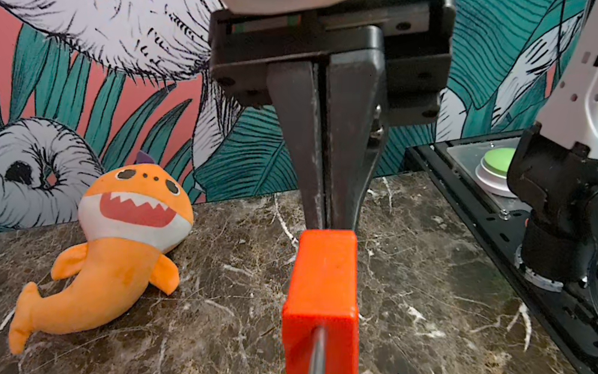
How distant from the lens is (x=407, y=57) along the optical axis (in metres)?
0.175

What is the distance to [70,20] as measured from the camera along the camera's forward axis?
541 millimetres

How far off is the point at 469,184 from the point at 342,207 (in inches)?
18.94

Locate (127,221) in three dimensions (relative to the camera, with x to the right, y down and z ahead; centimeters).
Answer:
(-18.6, 3.5, 44.6)

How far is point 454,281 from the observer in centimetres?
43.5

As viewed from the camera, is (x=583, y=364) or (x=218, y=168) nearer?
(x=583, y=364)

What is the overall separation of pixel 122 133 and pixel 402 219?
1.399 feet

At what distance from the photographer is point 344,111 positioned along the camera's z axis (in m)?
0.152

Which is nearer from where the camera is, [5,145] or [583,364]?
[583,364]

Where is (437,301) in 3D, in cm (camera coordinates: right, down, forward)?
(14.5, 11.2, 41.6)

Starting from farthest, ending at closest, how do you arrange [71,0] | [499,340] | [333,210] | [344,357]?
[71,0] → [499,340] → [333,210] → [344,357]

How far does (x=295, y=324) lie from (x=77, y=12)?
1.881 ft

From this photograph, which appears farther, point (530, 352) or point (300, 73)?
point (530, 352)

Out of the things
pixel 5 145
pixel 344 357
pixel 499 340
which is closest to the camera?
pixel 344 357

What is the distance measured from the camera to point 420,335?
0.383 meters

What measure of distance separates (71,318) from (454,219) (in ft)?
1.474

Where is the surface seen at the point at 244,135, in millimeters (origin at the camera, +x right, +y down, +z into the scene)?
(-85, -75, 642)

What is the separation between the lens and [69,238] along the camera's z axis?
0.563 m

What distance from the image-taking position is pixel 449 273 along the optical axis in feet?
1.467

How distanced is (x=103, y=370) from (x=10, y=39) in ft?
1.393

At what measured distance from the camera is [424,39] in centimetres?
16.9

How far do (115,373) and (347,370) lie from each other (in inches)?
13.73

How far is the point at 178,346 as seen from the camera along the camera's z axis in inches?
15.77
